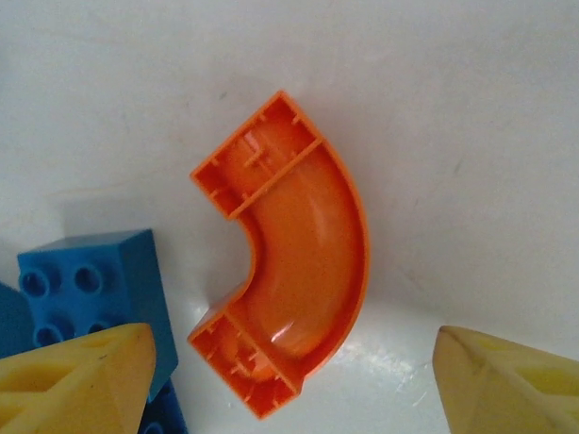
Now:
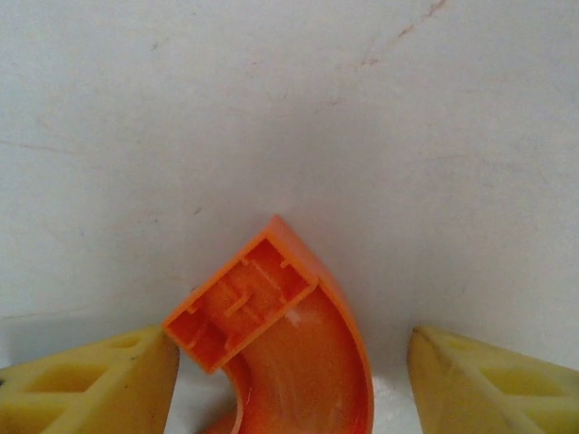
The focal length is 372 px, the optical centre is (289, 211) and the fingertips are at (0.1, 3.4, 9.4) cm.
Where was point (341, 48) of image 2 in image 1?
out of view
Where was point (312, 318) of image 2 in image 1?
[319, 181]
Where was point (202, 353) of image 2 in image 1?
[222, 201]
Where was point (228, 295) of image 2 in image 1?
[247, 151]
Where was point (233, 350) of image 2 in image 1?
[249, 199]
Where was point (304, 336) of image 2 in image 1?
[311, 197]
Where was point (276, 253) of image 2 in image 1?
[289, 110]
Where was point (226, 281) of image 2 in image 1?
[245, 139]
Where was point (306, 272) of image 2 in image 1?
[313, 128]
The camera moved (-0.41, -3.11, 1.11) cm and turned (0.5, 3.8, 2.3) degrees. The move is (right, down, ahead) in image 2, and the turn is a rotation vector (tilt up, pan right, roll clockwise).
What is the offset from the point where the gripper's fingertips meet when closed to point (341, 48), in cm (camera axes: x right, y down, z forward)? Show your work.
Same point in image 1: out of view, so can't triangulate
Depth: about 8.4 cm
Right of the camera = (x - centre x) * depth / focal length = (341 - 289) * 8.4 / 372 = 1.2 cm
Down from the camera = (y - centre y) * depth / focal length = (48 - 211) * 8.4 / 372 = -3.7 cm
Offset = (right, down, depth) - fingertips = (1.2, -3.7, 8.4) - (0.1, 3.4, 9.4) = (1.1, -7.1, -1.0) cm
Between the fingers? no
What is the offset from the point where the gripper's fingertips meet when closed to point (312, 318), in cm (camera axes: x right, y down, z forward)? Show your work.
Same point in image 1: (319, 181)
Lens distortion: small
With the camera's turn undone = (319, 181) rotated by (-0.5, -3.8, -2.3) degrees = (293, 184)
Parallax in y = 184 - 318 = -134 px
Pixels from centre = 184 - 211 = -27 px
Depth = (focal length * move down - pixels from centre * move ahead) / parallax = (372 * (-3.11) - (-27) * 1.11) / (-134) = (-1156.92 - (-29.97)) / (-134) = -1126.95 / (-134) = 8.4 cm
Right of the camera = (x - centre x) * depth / focal length = (312 - 289) * 8.4 / 372 = 0.5 cm
Down from the camera = (y - centre y) * depth / focal length = (318 - 211) * 8.4 / 372 = 2.4 cm
Offset = (right, down, depth) - fingertips = (0.5, 2.4, 8.4) - (0.1, 3.4, 9.4) = (0.4, -1.0, -1.0) cm
Between the fingers? maybe
